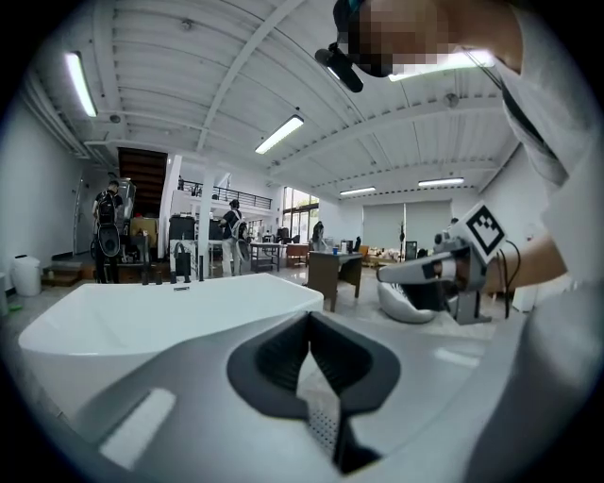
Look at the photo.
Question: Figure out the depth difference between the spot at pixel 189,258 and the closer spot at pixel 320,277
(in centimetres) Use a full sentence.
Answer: The extra depth of the spot at pixel 189,258 over the spot at pixel 320,277 is 30 cm.

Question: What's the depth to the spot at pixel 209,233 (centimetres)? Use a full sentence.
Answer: The camera sees the spot at pixel 209,233 at a depth of 283 cm.

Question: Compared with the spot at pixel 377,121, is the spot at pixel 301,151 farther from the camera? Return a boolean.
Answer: True

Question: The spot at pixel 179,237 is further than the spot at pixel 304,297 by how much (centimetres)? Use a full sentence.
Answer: The range offset of the spot at pixel 179,237 beyond the spot at pixel 304,297 is 156 cm.

